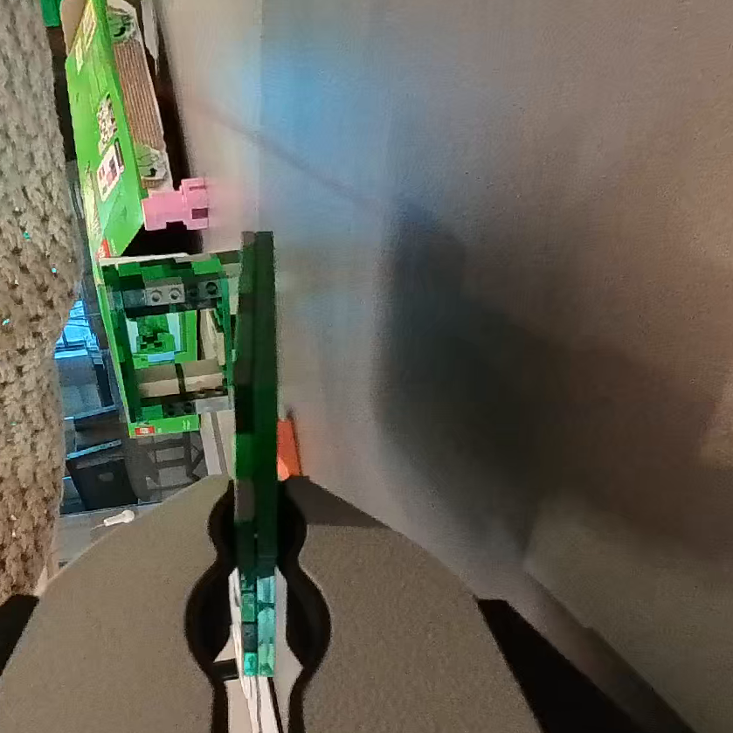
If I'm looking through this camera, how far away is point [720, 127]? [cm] 7.8 cm from the camera.
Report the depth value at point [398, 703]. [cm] Approximately 7.5 cm.
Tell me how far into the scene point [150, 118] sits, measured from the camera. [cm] Close to 53.0 cm.
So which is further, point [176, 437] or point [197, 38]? It would be point [176, 437].
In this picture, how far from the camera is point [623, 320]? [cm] Close to 9.1 cm.
